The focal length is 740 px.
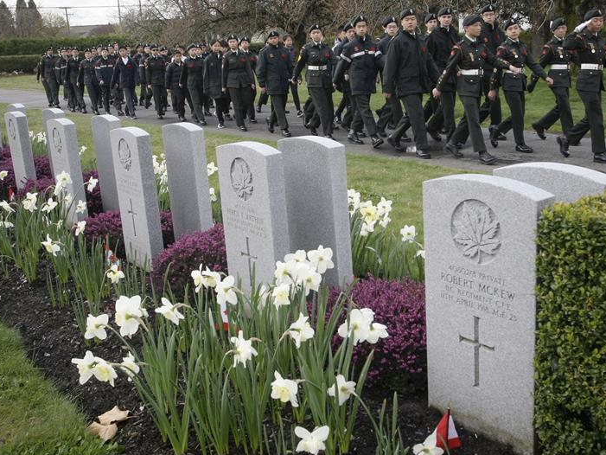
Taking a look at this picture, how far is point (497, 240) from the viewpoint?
3162 mm

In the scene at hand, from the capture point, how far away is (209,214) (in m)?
6.43

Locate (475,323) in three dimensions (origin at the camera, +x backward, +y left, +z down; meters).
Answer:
(-3.40, -0.79, 0.44)

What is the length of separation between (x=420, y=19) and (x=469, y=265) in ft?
47.0

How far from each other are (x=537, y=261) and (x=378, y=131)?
9.06m

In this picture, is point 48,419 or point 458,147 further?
point 458,147

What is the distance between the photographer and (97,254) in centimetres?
539

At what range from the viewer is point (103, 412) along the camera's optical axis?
158 inches

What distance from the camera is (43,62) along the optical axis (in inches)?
909

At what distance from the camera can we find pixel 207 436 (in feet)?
11.2

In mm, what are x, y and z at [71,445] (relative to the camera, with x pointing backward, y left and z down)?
(-3581, 1120, 1055)

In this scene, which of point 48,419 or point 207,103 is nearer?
point 48,419

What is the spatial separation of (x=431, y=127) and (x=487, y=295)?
8.63 metres

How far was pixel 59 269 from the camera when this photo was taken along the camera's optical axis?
18.6 feet

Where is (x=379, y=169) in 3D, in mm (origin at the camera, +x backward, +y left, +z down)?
(-9688, -998, -766)

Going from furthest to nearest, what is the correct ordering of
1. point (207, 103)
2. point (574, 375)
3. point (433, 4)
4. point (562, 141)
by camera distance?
point (207, 103) → point (433, 4) → point (562, 141) → point (574, 375)

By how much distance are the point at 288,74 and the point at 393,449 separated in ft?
39.1

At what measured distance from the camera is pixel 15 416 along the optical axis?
13.1 feet

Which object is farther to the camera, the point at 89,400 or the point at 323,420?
the point at 89,400

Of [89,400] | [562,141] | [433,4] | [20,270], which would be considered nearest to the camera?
[89,400]

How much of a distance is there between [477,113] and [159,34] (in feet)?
87.7

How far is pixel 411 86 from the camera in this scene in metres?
10.3

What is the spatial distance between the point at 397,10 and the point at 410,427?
44.3 ft
